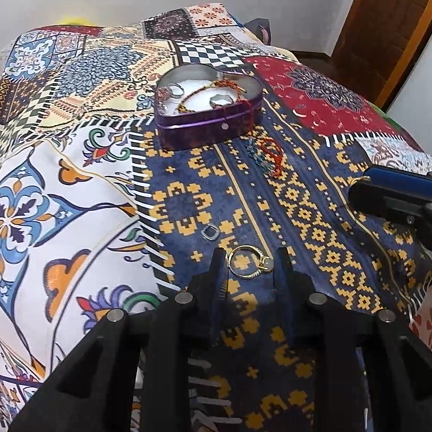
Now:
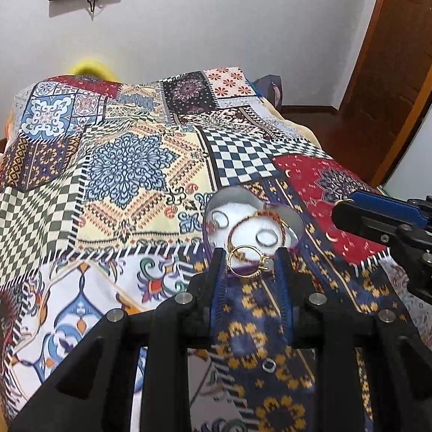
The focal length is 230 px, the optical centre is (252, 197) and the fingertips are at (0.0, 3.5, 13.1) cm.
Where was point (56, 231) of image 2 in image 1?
[22, 125]
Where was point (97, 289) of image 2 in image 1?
[43, 158]
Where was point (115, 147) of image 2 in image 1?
[87, 58]
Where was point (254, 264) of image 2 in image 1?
[200, 113]
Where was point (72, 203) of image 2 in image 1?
[41, 103]
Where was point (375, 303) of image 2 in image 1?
[353, 178]
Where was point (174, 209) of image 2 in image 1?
[134, 93]
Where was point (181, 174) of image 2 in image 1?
[146, 67]
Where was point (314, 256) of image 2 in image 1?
[277, 125]
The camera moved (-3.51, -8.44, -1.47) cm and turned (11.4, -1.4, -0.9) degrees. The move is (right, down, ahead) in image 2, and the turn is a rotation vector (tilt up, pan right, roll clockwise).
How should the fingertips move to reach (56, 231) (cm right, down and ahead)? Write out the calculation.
Match in image 1: (22, 125)
Lens distortion: too large to triangulate
Depth by eye ≈ 16.9 cm
Right of the camera ≈ -20.0 cm
Down from the camera ≈ 3.5 cm
Offset = (right, down, depth) − fingertips = (-20.0, 3.5, 16.9) − (0.0, 3.5, 13.1) = (-20.0, 0.0, 3.8) cm
Between the fingers? no
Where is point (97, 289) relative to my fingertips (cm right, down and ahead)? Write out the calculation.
Match in image 1: (43, 158)
Lens distortion: too large to triangulate
Depth by eye ≈ 14.4 cm
Right of the camera ≈ -12.6 cm
Down from the camera ≈ 7.5 cm
Offset = (right, down, depth) − fingertips = (-12.6, 7.5, 14.4) − (0.0, 3.5, 13.1) = (-12.6, 4.0, 1.3) cm
Between the fingers? no
